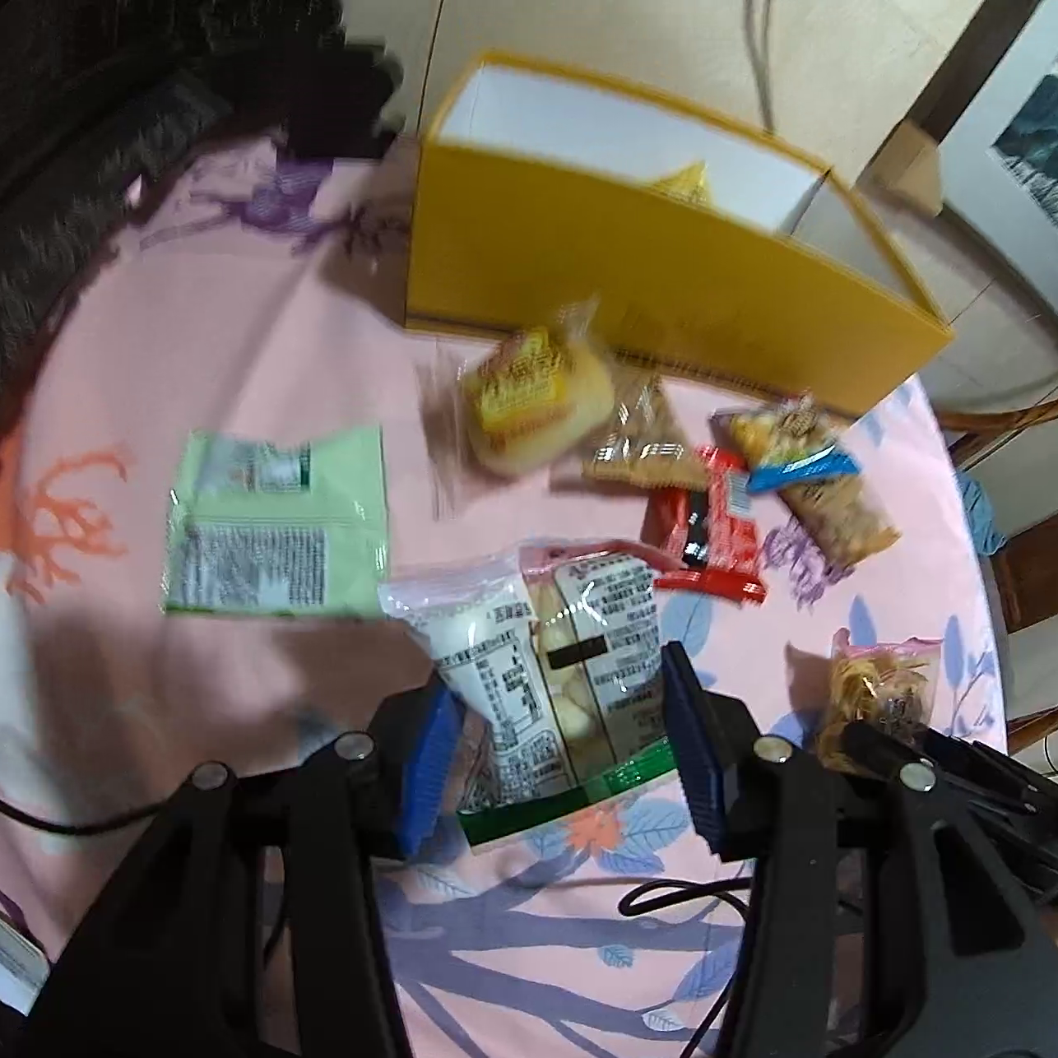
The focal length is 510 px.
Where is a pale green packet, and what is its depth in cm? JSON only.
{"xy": [271, 529], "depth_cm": 18.6}
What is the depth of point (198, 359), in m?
0.221
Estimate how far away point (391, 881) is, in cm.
15.5
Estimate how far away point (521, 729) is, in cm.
10.7
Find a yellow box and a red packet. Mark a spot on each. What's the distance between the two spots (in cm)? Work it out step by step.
Yellow box: at (773, 287), depth ≈ 22.7 cm
Red packet: at (705, 529), depth ≈ 23.6 cm
Gap in the image plane ≈ 13.3 cm
Depth gap = 23.6 - 22.7 = 0.9 cm
Distance = √(gap in the image plane² + depth gap²) = √(13.3² + 0.9²) = 13.3 cm
